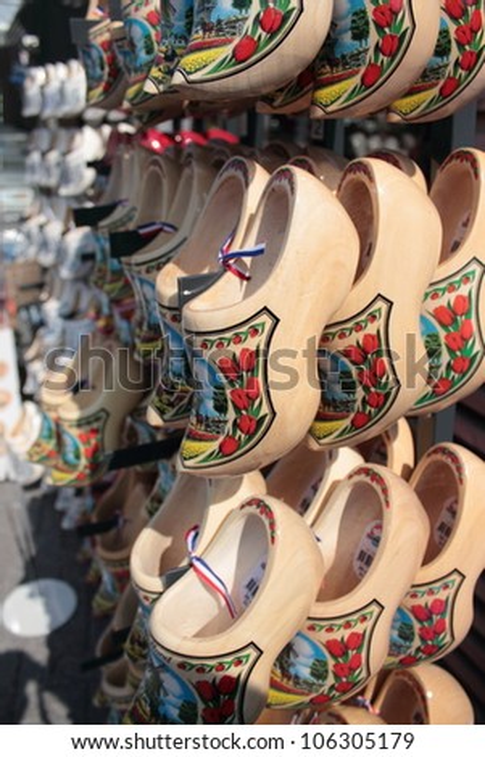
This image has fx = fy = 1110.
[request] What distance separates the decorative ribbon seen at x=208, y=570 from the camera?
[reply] 86.0 centimeters.
